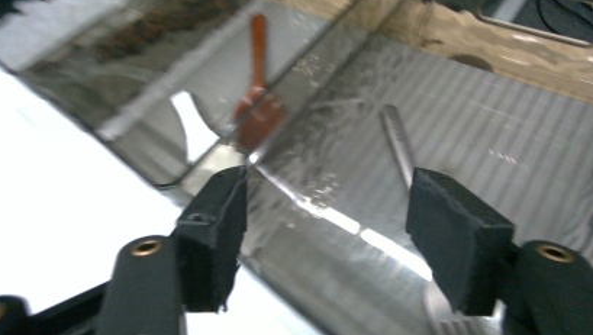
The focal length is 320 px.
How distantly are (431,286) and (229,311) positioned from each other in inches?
4.77

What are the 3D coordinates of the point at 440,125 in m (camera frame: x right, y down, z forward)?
(0.109, -0.032, 0.237)

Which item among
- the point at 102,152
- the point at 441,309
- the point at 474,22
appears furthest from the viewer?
the point at 102,152

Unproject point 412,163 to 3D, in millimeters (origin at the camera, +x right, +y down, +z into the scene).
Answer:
(83, -3, 224)

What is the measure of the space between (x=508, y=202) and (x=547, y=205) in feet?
0.072

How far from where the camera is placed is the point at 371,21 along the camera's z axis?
0.242m

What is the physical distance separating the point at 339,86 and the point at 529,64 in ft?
0.510

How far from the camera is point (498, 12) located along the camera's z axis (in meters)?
0.242

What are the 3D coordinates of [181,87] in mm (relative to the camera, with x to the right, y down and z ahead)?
(-111, -77, 305)

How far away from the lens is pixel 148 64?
32.6 cm

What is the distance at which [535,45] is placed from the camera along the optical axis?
9.40 inches

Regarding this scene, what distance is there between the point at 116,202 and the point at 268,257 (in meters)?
0.135

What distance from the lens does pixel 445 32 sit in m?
0.272

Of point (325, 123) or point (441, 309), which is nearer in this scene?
point (441, 309)

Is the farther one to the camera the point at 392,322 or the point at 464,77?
the point at 464,77

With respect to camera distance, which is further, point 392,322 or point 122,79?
point 122,79

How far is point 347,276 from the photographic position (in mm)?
192

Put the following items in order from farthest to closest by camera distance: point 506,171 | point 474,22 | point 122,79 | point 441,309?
point 122,79 > point 474,22 > point 506,171 > point 441,309

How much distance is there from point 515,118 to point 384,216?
0.127m

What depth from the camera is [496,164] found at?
0.214m

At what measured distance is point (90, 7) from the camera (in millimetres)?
372

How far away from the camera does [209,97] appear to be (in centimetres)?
29.2

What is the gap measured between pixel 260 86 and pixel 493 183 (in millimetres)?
198
